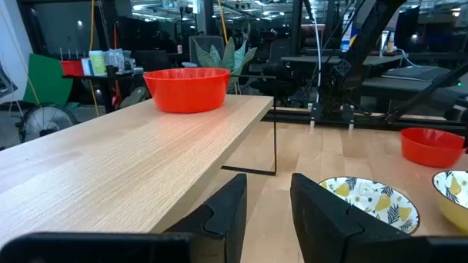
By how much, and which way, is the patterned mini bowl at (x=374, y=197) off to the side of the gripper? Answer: 6.5 inches to the right
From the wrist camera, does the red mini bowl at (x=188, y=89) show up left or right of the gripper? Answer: left
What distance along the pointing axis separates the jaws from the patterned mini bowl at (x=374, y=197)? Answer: 7.9 inches
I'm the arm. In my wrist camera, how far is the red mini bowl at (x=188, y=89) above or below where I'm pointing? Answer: 0.3 inches up
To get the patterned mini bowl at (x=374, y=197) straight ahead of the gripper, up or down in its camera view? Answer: down
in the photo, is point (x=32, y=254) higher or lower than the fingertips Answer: lower
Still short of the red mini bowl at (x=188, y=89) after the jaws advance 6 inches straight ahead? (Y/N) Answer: Y
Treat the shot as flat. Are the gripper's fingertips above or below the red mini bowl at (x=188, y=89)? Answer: below
